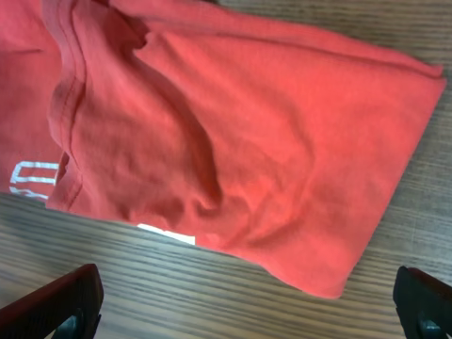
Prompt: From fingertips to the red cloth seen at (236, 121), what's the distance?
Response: Roughly 114 millimetres.

